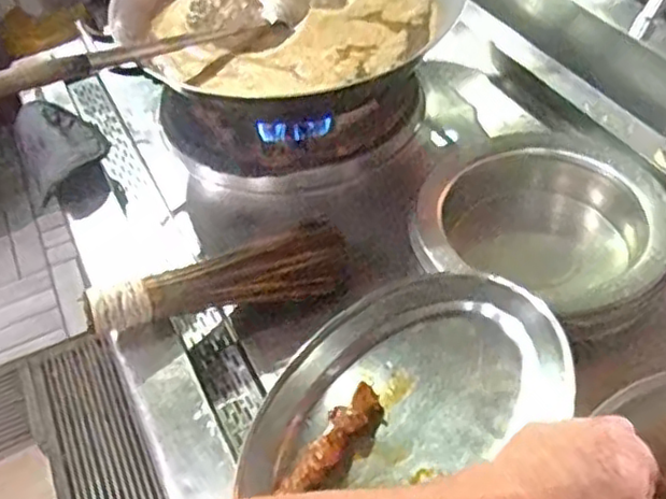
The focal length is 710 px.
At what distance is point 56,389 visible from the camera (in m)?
1.621

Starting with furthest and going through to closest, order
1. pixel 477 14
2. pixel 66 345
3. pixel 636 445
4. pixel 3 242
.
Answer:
pixel 3 242 > pixel 66 345 > pixel 477 14 > pixel 636 445

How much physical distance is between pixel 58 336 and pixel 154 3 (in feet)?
3.068

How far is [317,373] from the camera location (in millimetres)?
707

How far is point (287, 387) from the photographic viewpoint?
0.696m

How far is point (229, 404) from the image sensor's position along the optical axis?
2.432 ft

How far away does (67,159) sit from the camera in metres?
0.923

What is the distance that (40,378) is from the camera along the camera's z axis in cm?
163.8

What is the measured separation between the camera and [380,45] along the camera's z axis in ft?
3.103

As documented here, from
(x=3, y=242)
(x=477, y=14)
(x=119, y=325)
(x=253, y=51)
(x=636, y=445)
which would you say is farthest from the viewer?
(x=3, y=242)

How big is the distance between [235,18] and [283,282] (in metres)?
0.416

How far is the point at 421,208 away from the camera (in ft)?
2.777

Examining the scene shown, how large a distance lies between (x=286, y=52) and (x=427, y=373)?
1.531ft

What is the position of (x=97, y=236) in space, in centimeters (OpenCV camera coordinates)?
(-30.3, -1.7, 91.1)

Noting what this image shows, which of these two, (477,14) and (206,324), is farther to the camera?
(477,14)

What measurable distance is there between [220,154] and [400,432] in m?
0.477

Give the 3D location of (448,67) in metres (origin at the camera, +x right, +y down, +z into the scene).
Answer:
(0.183, -0.290, 1.124)

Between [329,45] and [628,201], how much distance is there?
1.399ft

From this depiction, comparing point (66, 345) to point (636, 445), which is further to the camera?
point (66, 345)

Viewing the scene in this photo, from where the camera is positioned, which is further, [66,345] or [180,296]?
[66,345]

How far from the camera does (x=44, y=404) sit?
160.2 cm

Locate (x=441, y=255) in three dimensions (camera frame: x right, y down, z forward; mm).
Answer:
(123, 7, 797)

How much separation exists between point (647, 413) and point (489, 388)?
144mm
